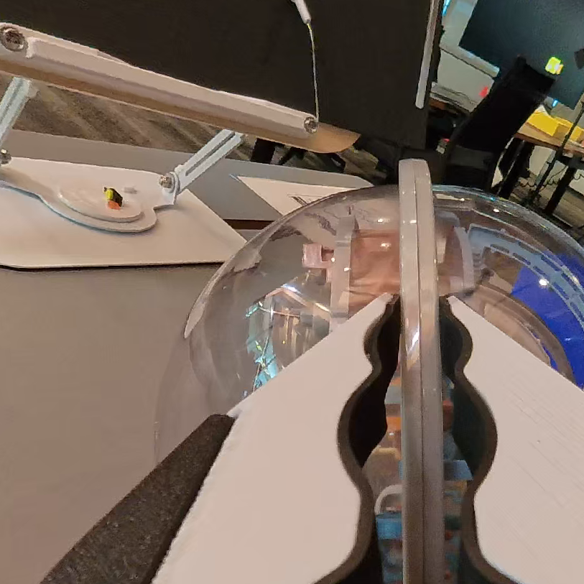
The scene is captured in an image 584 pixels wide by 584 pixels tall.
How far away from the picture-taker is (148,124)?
3.123 metres

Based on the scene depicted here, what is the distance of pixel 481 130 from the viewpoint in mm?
2335

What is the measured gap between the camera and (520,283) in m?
0.157

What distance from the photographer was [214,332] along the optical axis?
0.577ft

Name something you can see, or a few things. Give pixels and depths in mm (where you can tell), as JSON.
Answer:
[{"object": "clear dome", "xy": [539, 297]}, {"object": "white stand", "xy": [70, 184], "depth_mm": 539}]

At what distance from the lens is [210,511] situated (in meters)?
0.079

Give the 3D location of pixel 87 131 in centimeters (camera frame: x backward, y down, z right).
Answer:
(-274.4, -62.6, -77.0)

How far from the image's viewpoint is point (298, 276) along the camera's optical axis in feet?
0.564

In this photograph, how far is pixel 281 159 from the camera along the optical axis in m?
3.215

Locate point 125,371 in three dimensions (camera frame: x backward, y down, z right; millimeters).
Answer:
(-372, 51, -91)

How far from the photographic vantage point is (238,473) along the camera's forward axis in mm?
85
